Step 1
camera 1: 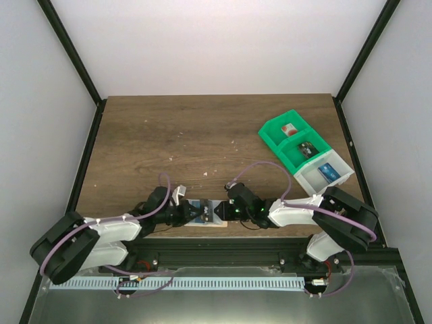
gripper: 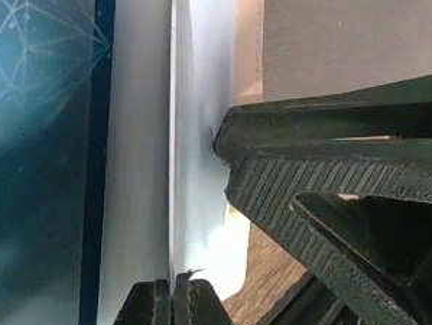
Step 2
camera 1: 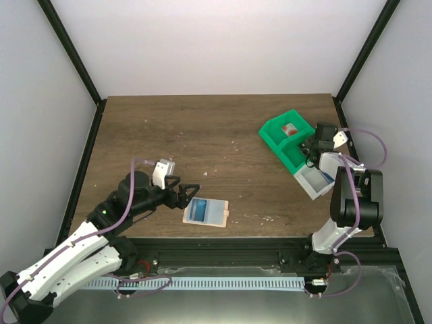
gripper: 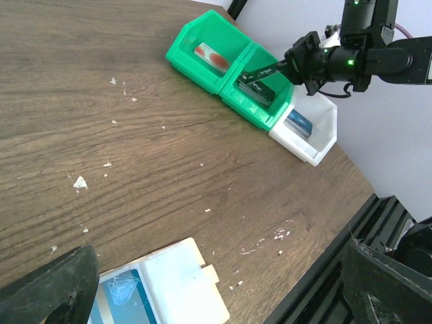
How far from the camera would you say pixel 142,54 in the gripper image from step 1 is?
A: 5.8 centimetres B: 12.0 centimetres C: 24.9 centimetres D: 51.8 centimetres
B: 12.0 centimetres

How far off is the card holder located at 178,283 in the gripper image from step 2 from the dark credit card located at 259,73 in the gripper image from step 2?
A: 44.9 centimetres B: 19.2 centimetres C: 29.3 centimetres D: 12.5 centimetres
A: 44.9 centimetres

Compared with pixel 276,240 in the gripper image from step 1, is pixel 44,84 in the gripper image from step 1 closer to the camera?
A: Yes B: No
A: Yes

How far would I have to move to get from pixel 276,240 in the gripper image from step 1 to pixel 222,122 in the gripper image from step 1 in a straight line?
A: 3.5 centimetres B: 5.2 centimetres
A: 3.5 centimetres

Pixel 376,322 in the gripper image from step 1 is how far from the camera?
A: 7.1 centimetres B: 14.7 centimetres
B: 14.7 centimetres

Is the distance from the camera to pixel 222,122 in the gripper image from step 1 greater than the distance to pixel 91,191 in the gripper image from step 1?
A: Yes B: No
A: Yes

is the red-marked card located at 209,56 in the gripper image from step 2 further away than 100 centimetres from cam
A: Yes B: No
B: No

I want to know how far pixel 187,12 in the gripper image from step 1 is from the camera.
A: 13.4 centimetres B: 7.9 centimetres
A: 13.4 centimetres

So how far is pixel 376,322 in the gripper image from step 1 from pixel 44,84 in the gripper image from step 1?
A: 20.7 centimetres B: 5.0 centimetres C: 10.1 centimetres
C: 10.1 centimetres

